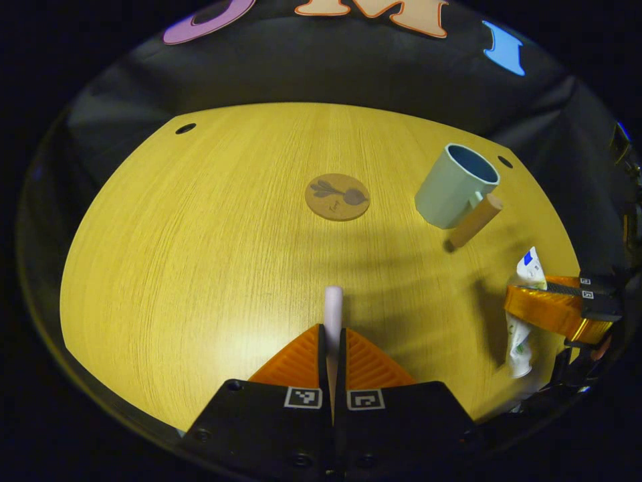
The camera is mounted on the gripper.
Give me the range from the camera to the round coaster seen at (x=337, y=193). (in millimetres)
Around 230 mm.
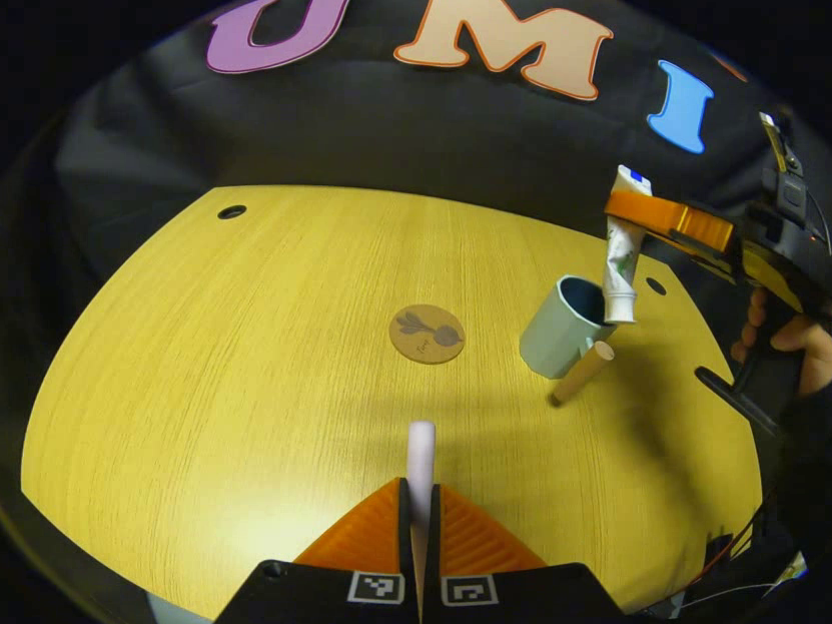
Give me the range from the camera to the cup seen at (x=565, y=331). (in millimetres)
Around 298 mm.
